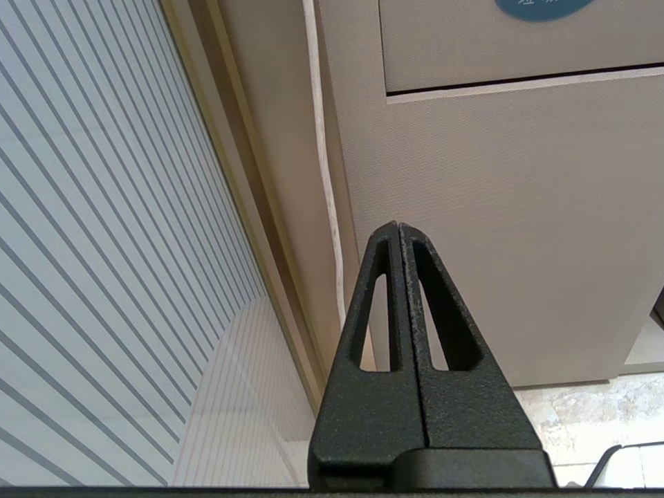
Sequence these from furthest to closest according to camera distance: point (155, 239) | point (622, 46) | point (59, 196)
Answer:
point (622, 46) → point (155, 239) → point (59, 196)

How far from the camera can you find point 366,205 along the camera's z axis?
1.618ft

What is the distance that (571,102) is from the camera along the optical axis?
0.412m

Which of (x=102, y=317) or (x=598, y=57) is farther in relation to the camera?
(x=598, y=57)

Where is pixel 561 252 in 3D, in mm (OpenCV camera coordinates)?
(286, 4, 540)

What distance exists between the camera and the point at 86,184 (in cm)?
20.5

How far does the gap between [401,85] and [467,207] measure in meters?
0.155

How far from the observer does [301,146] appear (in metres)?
0.403

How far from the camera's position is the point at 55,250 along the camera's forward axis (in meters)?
0.184

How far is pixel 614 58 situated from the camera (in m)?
0.401

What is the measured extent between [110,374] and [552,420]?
73.7 cm

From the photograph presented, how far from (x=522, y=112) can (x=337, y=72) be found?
7.11 inches

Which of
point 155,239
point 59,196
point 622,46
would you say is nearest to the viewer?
point 59,196

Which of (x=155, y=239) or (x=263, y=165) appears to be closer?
(x=155, y=239)

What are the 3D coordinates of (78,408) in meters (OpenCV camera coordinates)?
(-0.105, 0.066, 0.191)

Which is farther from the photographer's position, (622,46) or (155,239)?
(622,46)

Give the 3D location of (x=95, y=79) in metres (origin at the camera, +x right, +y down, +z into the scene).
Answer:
(-0.110, -0.079, 0.217)

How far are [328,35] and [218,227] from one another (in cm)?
18.6

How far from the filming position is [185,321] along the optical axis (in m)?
0.285

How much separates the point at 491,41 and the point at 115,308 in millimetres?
368

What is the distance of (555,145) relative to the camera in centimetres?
44.2

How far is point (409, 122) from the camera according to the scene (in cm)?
42.8

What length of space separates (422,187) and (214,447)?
1.040ft
